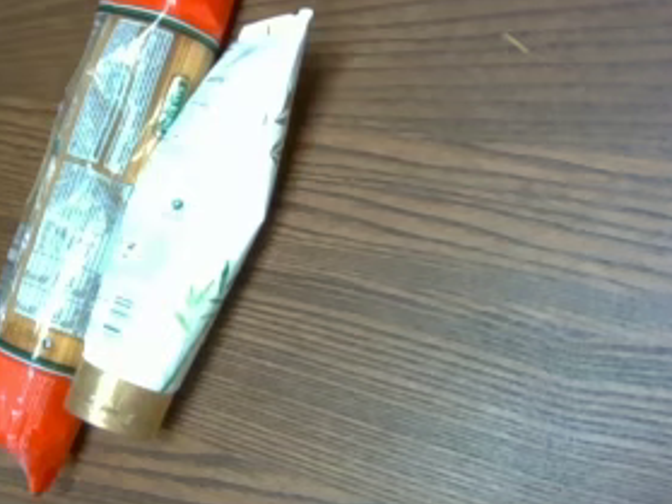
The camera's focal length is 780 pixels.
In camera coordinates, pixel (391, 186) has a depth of 0.374m.
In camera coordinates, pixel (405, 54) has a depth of 0.388m.
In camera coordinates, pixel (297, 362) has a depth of 0.367m.
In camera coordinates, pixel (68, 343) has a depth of 0.366m.
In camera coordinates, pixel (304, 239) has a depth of 0.382m.
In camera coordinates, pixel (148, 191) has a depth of 0.373m.
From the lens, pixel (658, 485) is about 0.313m away.
